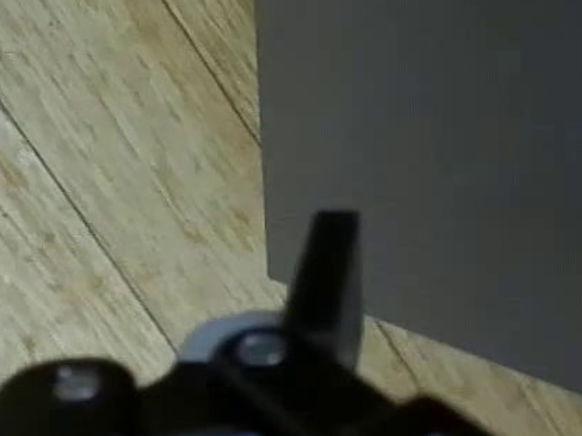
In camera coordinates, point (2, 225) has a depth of 75.5 cm.
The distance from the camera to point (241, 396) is 11.1 cm.
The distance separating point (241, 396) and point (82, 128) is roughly 67.5 cm.
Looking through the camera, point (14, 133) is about 75.5 cm away.
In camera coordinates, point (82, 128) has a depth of 76.5 cm.
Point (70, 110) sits 76.2 cm from the camera.
